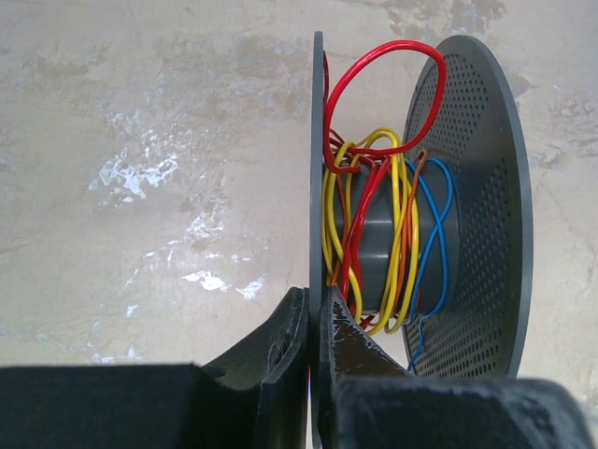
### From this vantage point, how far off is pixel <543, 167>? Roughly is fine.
It's about 39 cm away.

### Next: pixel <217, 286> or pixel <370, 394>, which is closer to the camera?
Pixel <370, 394> is the nearer one.

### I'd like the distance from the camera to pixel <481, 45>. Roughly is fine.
Pixel <481, 45> sits about 16 cm away.

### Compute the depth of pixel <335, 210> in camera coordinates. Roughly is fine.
Maybe 18 cm.

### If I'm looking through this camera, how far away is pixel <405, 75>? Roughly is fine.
Its depth is about 39 cm.

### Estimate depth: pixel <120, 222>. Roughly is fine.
Maybe 38 cm.

